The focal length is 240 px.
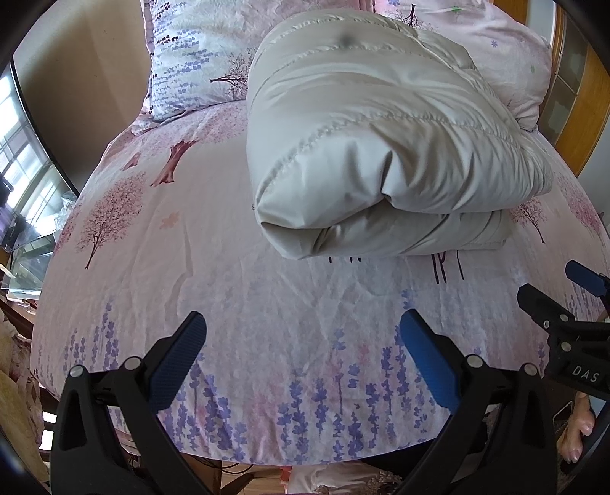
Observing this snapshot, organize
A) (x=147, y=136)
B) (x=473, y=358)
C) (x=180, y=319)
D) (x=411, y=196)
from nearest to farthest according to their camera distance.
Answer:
1. (x=473, y=358)
2. (x=411, y=196)
3. (x=180, y=319)
4. (x=147, y=136)

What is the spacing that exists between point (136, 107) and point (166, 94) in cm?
24.6

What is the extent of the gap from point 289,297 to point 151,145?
34.6 centimetres

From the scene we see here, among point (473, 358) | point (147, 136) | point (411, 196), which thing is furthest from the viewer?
point (147, 136)

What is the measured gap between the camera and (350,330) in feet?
0.52

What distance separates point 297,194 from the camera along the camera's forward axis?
9.5 centimetres

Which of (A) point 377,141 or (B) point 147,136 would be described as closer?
(A) point 377,141

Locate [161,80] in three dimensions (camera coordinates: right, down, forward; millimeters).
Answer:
(-265, -315, 287)

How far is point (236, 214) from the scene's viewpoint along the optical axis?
211 mm

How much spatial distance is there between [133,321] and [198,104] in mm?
369

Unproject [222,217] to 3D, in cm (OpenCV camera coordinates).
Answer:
(-7.8, -3.1, 21.0)

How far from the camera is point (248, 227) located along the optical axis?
20.3 cm

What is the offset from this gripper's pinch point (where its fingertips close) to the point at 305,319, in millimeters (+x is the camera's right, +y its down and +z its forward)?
(1, 15, 32)

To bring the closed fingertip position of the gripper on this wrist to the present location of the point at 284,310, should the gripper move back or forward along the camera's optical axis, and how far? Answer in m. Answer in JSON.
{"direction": "forward", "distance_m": 0.036}

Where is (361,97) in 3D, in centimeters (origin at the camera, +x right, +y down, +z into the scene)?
(2.6, -6.8, 8.6)

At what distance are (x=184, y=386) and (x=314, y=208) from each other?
156 millimetres

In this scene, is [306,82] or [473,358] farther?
[306,82]

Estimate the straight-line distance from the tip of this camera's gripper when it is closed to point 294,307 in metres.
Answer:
0.04

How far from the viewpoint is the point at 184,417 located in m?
0.12

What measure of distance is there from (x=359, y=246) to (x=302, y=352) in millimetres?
82

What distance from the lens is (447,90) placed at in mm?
89

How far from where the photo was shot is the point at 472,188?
95 millimetres

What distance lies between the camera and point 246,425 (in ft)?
0.41

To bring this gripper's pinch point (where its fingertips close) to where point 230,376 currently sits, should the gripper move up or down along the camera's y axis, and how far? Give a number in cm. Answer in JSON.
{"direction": "down", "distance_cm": 5.4}

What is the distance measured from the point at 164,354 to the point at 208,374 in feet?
0.30

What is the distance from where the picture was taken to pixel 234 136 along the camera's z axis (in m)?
0.28

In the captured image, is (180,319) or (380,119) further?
(180,319)
